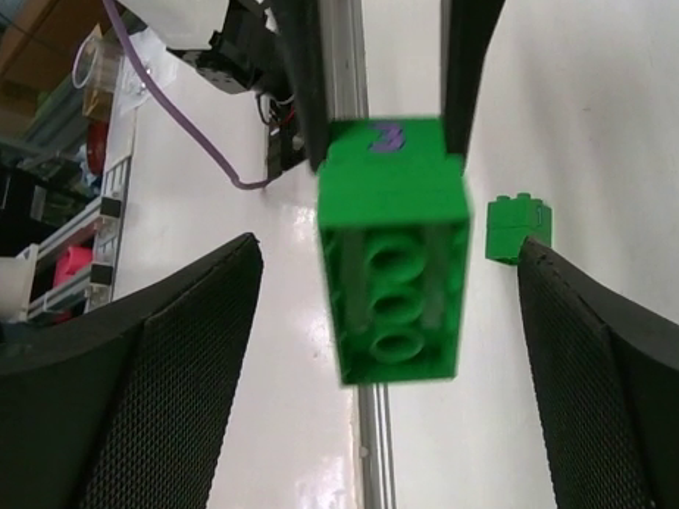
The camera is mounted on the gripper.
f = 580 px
- Teleop here, how wide is the green lego at 393,212 so I can set the jaws, in centimeters? Format: JSON
- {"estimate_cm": 3.0}
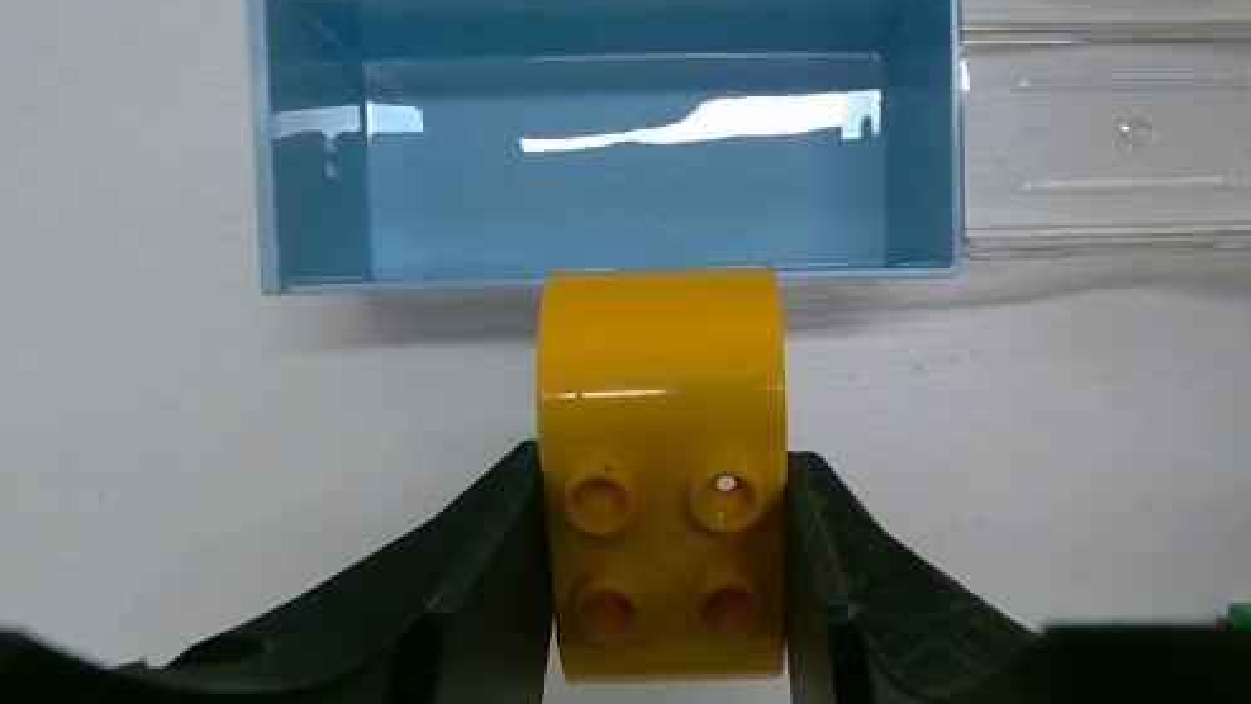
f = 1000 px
- Teleop here, how wide is the yellow lego so I can set the jaws, in centimeters? Format: JSON
- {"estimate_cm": 3.1}
